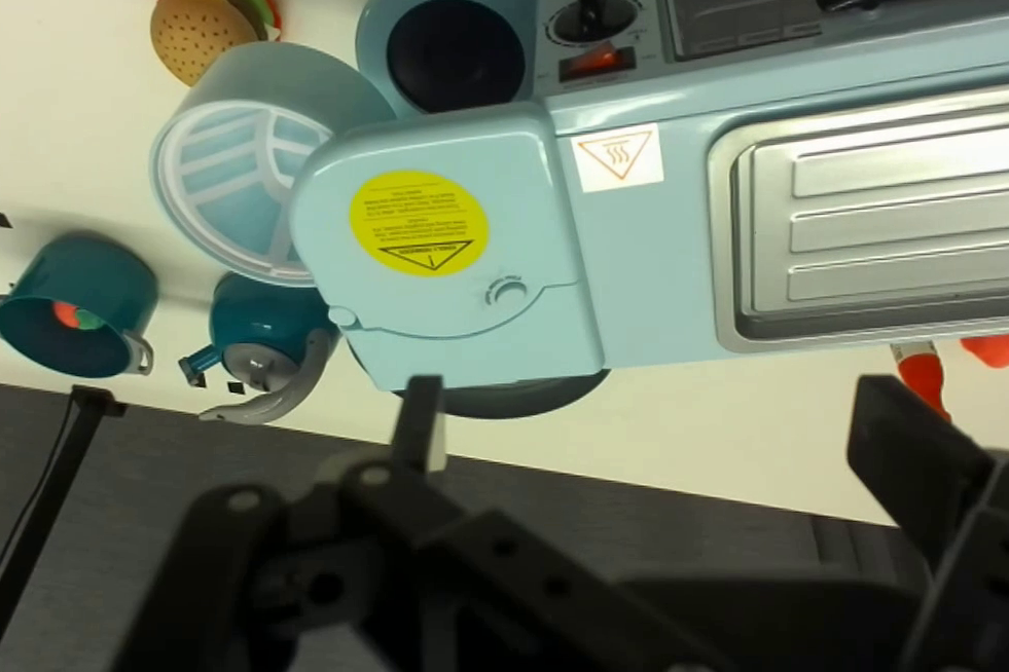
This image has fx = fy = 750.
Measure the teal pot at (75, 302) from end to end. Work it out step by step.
Actual span ≈ 13.4 cm
Endpoints: (64, 373), (84, 232)
Span in pixels = √((84 − 64)² + (373 − 232)²) = 142 px
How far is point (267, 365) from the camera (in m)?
0.671
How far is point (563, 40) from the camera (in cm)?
32.7
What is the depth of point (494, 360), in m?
0.401
